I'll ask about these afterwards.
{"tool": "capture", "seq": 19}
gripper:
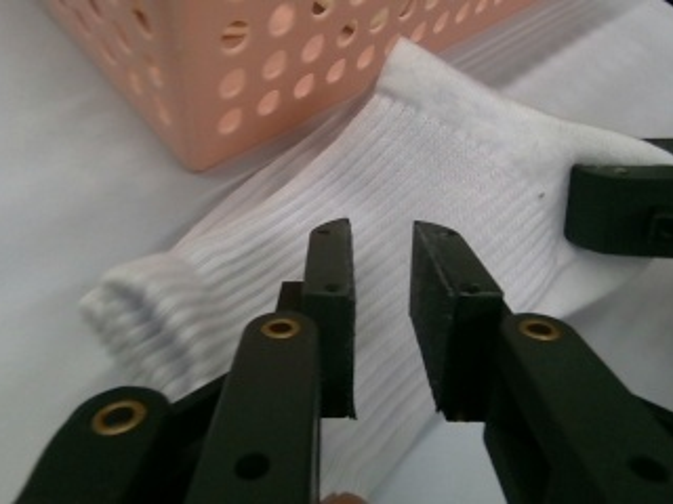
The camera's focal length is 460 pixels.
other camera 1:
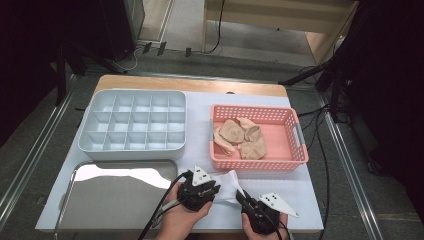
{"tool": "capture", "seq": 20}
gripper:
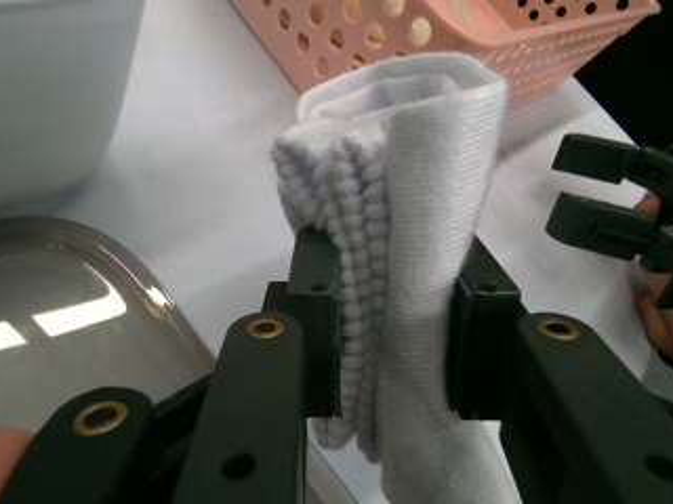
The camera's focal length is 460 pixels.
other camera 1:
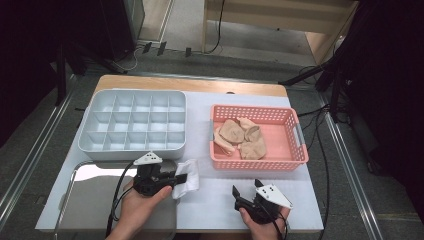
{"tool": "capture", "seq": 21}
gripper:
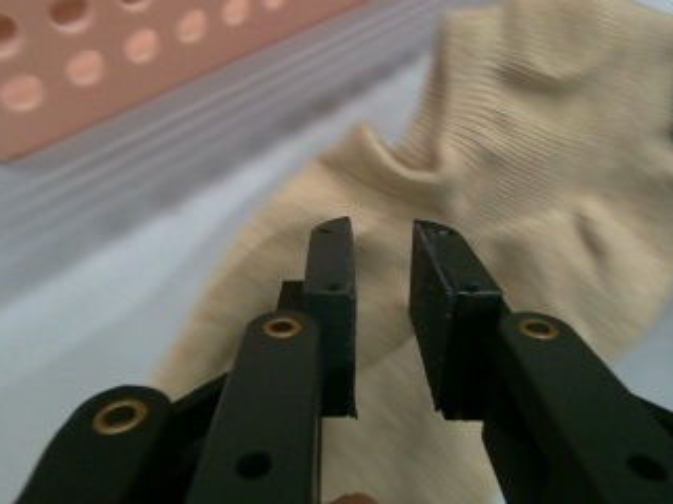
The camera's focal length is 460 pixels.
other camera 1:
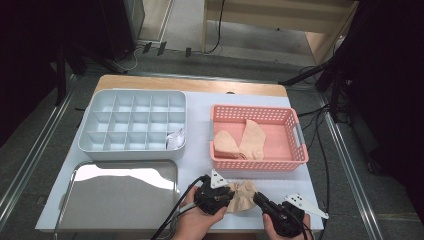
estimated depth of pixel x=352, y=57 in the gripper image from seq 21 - 16.8 cm
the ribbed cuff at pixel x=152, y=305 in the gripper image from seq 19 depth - 9.9 cm
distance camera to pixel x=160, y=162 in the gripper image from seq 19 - 15.4 cm
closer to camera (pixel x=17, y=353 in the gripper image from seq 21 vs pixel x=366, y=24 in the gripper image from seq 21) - pixel x=17, y=353 in the gripper image from seq 21
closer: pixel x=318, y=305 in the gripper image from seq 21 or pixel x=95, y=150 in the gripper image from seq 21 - pixel x=318, y=305 in the gripper image from seq 21
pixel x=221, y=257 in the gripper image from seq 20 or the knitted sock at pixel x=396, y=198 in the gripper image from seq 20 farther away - pixel x=221, y=257 in the gripper image from seq 20
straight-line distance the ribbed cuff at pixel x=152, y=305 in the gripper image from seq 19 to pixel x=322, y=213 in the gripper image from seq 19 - 4.6 cm
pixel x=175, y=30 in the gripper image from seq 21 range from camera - 11.7 cm
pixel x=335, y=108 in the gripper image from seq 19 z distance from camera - 17.9 cm
